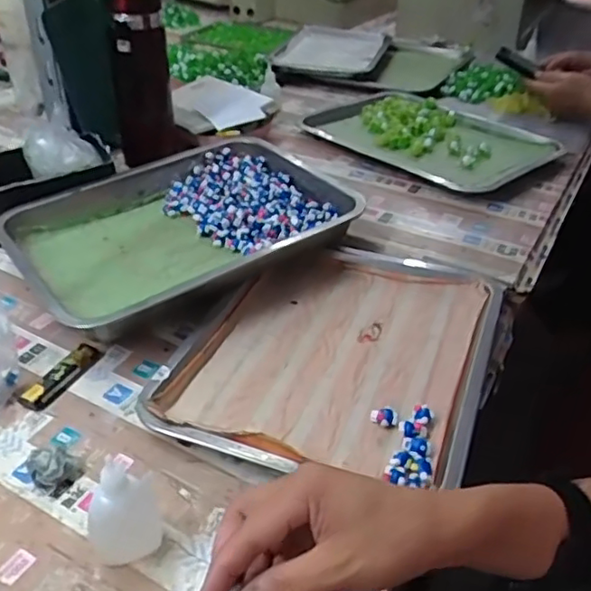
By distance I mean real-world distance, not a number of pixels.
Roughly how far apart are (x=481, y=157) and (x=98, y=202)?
1.609ft

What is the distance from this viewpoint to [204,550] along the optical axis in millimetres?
424

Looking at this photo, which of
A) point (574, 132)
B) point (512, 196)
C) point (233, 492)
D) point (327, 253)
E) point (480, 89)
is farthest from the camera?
point (480, 89)

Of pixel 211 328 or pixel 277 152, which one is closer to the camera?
pixel 211 328

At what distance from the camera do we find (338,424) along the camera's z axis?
0.52 meters

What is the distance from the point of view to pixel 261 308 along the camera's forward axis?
62.6 centimetres

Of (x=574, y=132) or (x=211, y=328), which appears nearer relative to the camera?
(x=211, y=328)

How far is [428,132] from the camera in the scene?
2.893ft

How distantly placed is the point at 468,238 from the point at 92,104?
470mm

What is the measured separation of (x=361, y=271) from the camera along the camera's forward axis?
67.0 centimetres

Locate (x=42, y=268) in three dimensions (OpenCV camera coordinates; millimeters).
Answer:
(-270, -28, 666)

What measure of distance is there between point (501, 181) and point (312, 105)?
0.36 m

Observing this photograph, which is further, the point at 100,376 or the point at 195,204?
the point at 195,204

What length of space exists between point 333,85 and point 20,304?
629 mm

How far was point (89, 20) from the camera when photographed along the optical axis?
2.324 feet

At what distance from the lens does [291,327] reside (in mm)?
609

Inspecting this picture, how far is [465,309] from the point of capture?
610 mm

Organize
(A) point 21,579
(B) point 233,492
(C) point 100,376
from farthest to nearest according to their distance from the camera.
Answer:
(C) point 100,376, (B) point 233,492, (A) point 21,579

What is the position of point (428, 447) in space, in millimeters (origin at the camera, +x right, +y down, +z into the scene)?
(102, 117, 481)

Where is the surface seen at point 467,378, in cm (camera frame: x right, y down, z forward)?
(15.0, 7.2, 54.6)

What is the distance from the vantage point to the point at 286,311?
626 millimetres

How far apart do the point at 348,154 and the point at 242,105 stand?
0.16 metres

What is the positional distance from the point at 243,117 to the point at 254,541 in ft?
2.03
